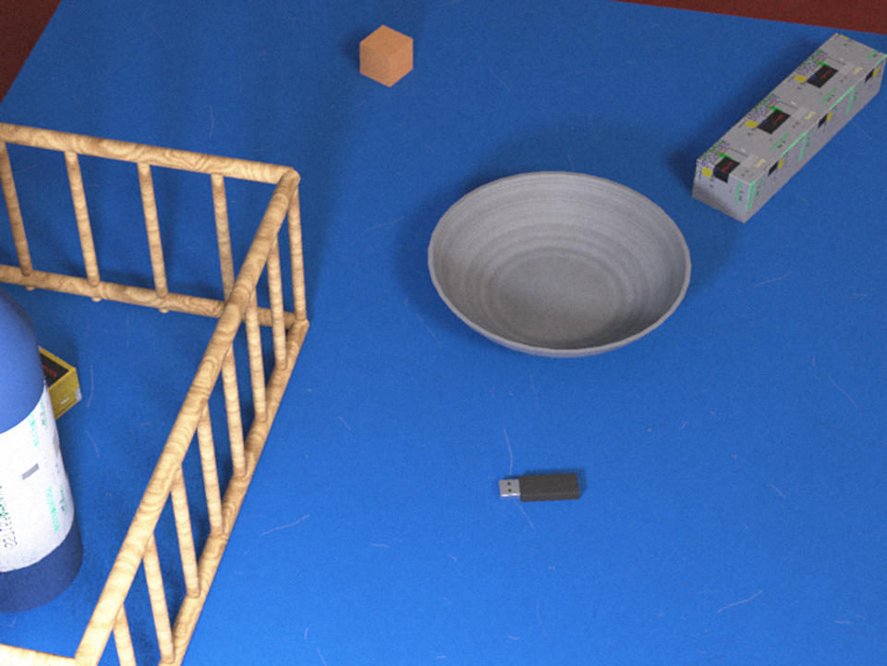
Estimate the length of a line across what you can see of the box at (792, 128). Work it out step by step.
True span ≈ 5.4 cm
Edges: (763, 99), (815, 152)
Span in the image = √((815 − 763)² + (152 − 99)²) = 74 px
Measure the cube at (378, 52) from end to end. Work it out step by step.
True span ≈ 4.5 cm
Edges: (359, 43), (411, 68)
Span in the image = √((411 − 359)² + (68 − 43)²) = 58 px
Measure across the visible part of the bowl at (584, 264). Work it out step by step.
True span ≈ 17.3 cm
Edges: (429, 264), (690, 264)
Span in the image = 690 − 429 = 261 px
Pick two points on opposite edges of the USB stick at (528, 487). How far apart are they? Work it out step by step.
True span ≈ 4.7 cm
Edges: (500, 489), (577, 486)
Span in the image = √((577 − 500)² + (489 − 486)²) = 77 px
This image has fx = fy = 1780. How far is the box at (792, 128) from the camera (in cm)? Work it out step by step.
Depth = focal length × true span ÷ span in the image = 1780 × 5.4 ÷ 74 = 129.9 cm
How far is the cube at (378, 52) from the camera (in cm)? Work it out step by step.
Depth = focal length × true span ÷ span in the image = 1780 × 4.5 ÷ 58 = 138.1 cm
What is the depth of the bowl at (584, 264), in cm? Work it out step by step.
Depth = focal length × true span ÷ span in the image = 1780 × 17.3 ÷ 261 = 118.0 cm
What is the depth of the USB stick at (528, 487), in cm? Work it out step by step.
Depth = focal length × true span ÷ span in the image = 1780 × 4.7 ÷ 77 = 108.6 cm
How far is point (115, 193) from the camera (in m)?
1.275
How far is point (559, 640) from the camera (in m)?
1.014
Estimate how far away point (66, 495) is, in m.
1.001
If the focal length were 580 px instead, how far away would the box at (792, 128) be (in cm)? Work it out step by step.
Depth = focal length × true span ÷ span in the image = 580 × 5.4 ÷ 74 = 42.3 cm
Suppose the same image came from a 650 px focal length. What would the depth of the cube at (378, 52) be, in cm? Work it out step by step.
Depth = focal length × true span ÷ span in the image = 650 × 4.5 ÷ 58 = 50.4 cm
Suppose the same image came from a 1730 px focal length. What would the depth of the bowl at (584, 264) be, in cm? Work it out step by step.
Depth = focal length × true span ÷ span in the image = 1730 × 17.3 ÷ 261 = 114.7 cm
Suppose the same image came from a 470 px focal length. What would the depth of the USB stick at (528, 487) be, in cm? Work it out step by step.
Depth = focal length × true span ÷ span in the image = 470 × 4.7 ÷ 77 = 28.7 cm
